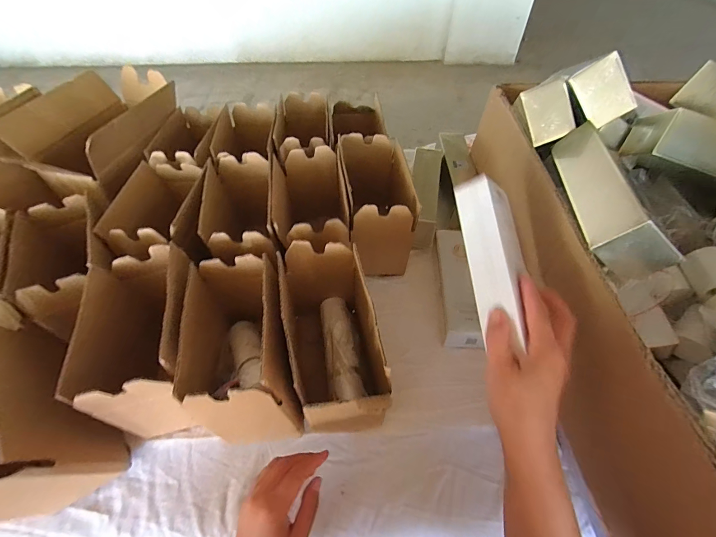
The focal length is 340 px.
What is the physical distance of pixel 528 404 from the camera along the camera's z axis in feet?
0.923

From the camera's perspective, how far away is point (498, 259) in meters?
0.338

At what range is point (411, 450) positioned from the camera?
429 millimetres

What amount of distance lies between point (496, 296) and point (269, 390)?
0.789ft

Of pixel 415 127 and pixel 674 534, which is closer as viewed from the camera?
pixel 674 534

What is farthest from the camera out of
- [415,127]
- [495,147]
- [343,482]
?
[415,127]

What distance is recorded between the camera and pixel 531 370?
0.287m

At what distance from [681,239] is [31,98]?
105.4cm

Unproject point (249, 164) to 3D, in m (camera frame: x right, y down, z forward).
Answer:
(-0.188, -0.182, 0.592)

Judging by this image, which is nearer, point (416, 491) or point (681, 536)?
point (681, 536)

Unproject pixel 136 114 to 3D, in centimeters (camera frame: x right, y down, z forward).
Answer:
(-39.4, -27.3, 60.4)

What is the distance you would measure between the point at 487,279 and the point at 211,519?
42.9 cm

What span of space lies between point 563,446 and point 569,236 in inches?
10.77

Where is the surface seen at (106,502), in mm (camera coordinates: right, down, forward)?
(-317, 296, 429)

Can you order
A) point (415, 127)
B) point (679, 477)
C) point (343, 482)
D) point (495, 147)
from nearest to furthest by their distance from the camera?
point (679, 477) → point (343, 482) → point (495, 147) → point (415, 127)

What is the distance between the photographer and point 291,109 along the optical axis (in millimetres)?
753

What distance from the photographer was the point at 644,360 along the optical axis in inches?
10.83

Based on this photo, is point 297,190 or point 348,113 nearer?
point 297,190

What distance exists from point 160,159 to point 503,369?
646mm

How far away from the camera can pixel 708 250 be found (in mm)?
372

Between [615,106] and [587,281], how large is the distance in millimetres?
270

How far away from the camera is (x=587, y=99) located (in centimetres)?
44.8

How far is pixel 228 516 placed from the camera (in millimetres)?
414
